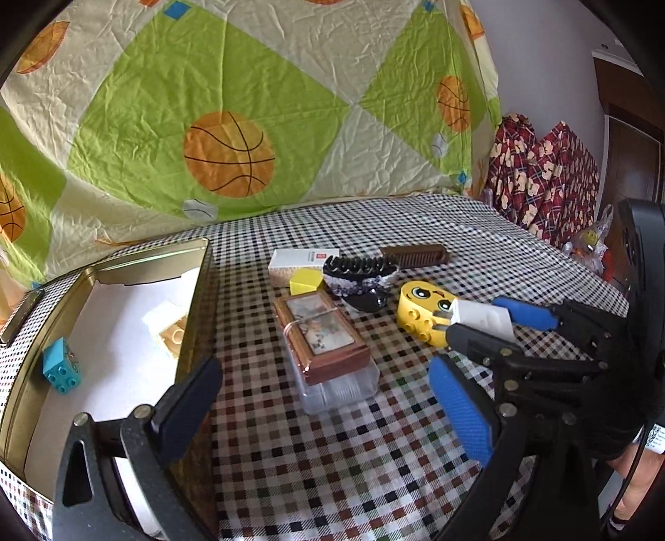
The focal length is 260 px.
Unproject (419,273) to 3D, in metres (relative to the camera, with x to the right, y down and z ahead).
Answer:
(0.114, -0.013, 0.290)

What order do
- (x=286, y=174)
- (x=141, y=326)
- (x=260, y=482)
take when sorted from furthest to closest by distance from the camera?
1. (x=286, y=174)
2. (x=141, y=326)
3. (x=260, y=482)

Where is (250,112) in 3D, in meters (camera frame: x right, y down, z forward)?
(-0.121, -0.279, 0.331)

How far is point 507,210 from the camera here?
60.8 centimetres

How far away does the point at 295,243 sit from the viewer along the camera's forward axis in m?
0.36

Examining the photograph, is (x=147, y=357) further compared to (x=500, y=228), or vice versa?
(x=500, y=228)

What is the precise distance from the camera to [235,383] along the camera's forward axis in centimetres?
16.9

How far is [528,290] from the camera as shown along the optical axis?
10.05 inches

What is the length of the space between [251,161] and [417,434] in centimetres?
42.8

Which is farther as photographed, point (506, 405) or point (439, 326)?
point (439, 326)

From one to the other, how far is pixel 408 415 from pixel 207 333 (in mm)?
163

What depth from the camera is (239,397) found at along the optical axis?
16.0cm

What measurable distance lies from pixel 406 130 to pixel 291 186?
286 millimetres

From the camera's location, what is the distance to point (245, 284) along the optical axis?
10.85 inches

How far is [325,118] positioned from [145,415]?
47.7 centimetres

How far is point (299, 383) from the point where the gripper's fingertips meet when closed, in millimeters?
38

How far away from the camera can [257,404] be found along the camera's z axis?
0.15 m

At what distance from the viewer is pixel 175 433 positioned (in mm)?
63

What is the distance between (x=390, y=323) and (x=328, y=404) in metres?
0.10

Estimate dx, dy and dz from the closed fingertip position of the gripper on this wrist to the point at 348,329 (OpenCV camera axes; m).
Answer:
(0.015, -0.006, 0.027)

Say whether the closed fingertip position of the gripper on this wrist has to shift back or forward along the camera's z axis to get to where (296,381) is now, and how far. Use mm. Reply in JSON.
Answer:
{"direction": "forward", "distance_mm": 42}

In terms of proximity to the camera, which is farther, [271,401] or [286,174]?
[286,174]

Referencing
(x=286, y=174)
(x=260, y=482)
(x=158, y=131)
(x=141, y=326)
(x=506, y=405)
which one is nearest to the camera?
(x=506, y=405)

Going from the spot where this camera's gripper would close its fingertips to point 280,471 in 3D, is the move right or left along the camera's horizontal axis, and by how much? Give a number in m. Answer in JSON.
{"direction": "left", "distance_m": 0.025}

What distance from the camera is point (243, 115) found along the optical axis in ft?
1.08

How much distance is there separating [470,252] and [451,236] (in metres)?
0.06

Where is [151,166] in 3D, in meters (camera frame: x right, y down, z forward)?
(-0.279, -0.190, 0.306)
